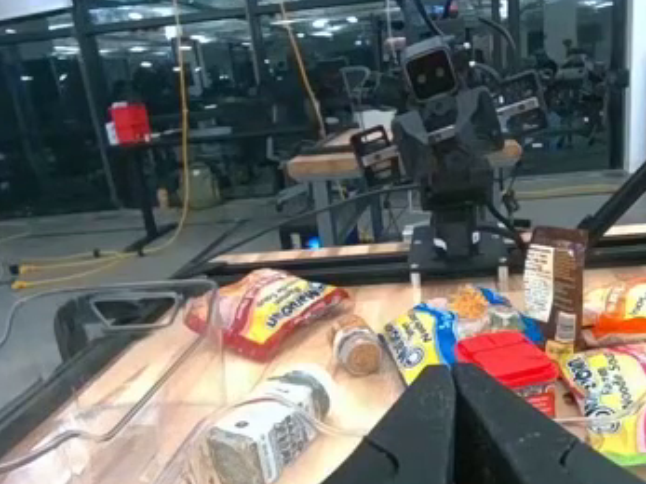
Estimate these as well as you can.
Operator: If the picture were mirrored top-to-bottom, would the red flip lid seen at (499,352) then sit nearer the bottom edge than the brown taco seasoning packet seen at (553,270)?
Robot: no
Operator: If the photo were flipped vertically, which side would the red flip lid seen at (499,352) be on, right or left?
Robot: right
